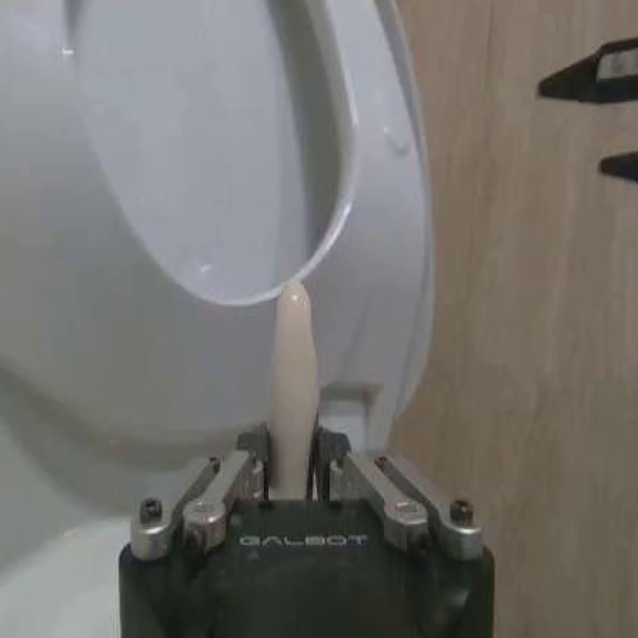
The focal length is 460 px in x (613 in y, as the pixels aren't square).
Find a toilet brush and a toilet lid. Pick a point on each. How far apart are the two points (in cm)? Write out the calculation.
Toilet brush: at (291, 380), depth ≈ 18.2 cm
Toilet lid: at (199, 110), depth ≈ 33.3 cm
Difference across the image ≈ 14.2 cm
Depth difference = 33.3 − 18.2 = 15.1 cm
Distance = √(difference across the image² + depth difference²) = √(14.2² + 15.1²) = 20.7 cm
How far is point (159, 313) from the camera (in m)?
0.236
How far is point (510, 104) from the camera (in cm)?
61.7
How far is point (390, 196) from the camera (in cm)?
33.5
